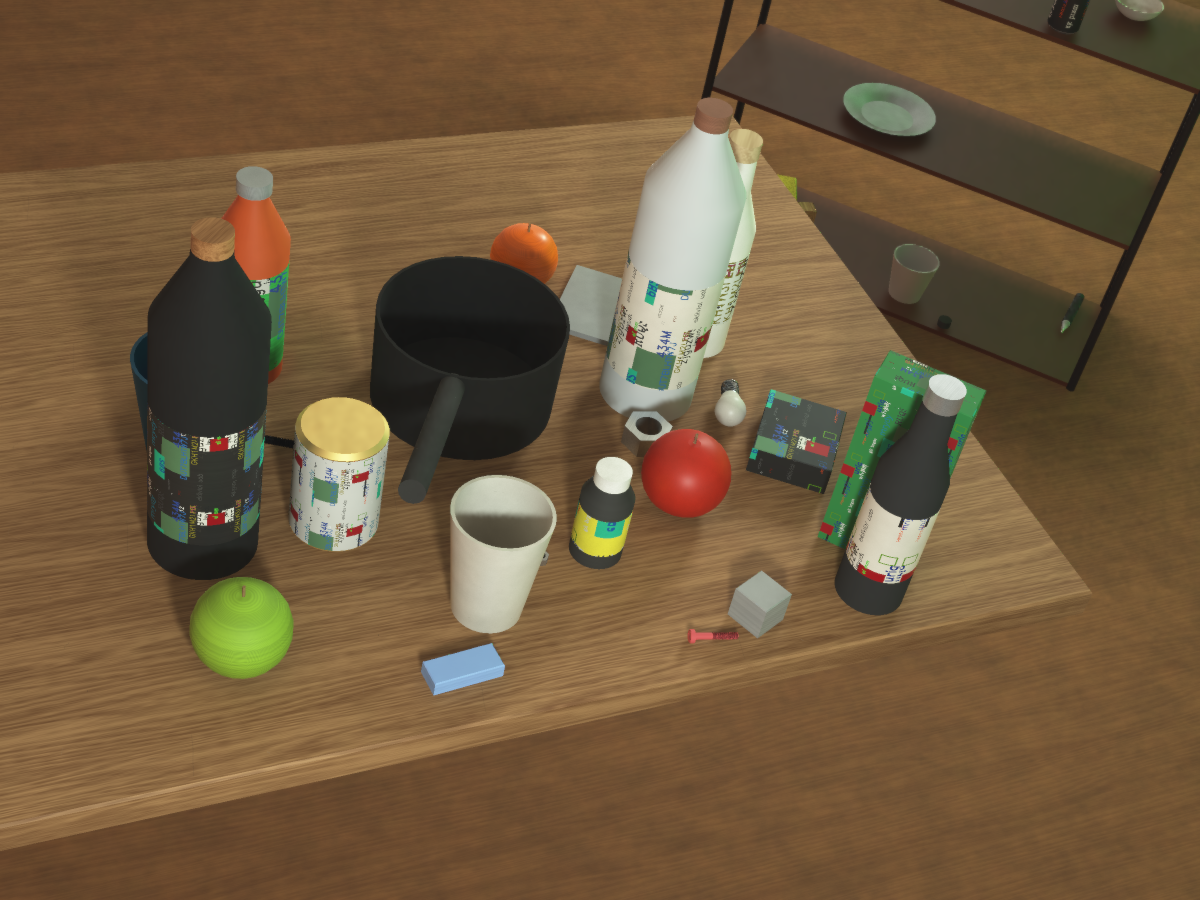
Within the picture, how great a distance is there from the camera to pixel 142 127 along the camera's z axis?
11.355ft

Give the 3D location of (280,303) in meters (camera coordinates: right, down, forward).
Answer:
(-0.275, -0.126, 1.585)

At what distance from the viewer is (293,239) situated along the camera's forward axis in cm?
179.5

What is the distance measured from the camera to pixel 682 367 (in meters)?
1.647

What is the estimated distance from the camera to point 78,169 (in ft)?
5.968

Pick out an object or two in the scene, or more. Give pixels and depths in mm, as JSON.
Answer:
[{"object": "bulb", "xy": [730, 404], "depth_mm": 1681}]

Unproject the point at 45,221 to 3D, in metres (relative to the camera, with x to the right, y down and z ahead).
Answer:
(-0.527, -0.217, 1.751)

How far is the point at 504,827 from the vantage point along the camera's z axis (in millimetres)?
2443

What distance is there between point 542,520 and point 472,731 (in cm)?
17.2

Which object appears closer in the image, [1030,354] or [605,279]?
[605,279]

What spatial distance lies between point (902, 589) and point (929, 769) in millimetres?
1169

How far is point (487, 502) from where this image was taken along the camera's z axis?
57.27 inches

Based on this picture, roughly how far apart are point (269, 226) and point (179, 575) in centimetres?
30.1

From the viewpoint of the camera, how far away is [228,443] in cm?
136.4

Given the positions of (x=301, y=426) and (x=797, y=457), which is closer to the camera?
(x=301, y=426)

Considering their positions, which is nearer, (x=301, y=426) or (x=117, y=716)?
(x=117, y=716)

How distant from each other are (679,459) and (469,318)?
27.5cm

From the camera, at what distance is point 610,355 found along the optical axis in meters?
1.670
